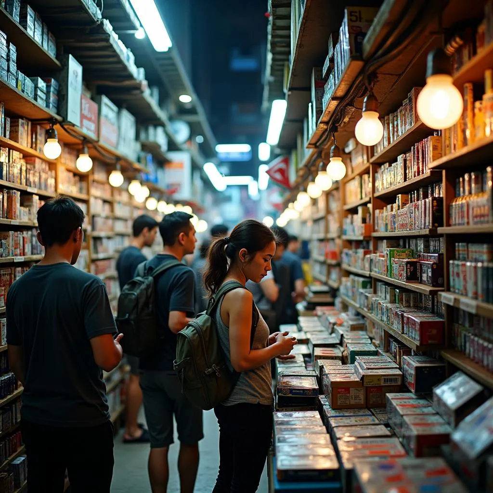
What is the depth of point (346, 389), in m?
2.68
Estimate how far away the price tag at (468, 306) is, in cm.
200.4
